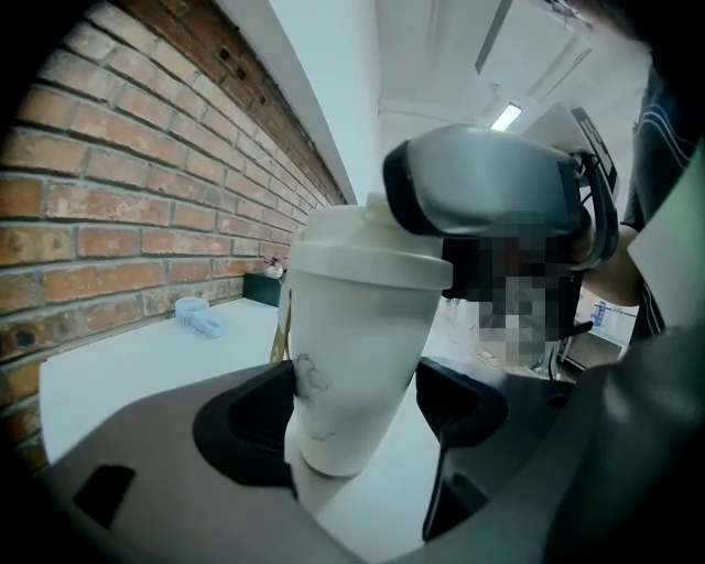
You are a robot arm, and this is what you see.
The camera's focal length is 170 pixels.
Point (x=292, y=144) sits 525 millimeters from the camera.
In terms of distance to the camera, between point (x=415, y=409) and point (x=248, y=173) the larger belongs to point (x=248, y=173).
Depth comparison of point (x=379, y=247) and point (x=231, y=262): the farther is point (x=231, y=262).
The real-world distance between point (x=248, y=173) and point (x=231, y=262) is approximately 261 millimeters.
